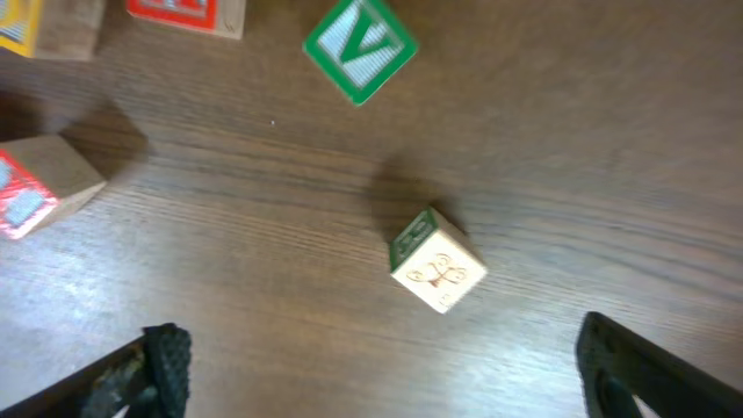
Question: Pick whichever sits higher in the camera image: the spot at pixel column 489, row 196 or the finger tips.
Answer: In the camera image, the spot at pixel column 489, row 196 appears higher than the finger tips.

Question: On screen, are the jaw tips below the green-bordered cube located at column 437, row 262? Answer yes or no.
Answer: Yes.

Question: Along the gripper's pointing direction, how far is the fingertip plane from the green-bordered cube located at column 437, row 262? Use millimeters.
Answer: The forward distance from the fingertips along the tool axis to the green-bordered cube located at column 437, row 262 is 63 millimeters.

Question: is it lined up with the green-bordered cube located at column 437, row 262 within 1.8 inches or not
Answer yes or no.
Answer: Yes

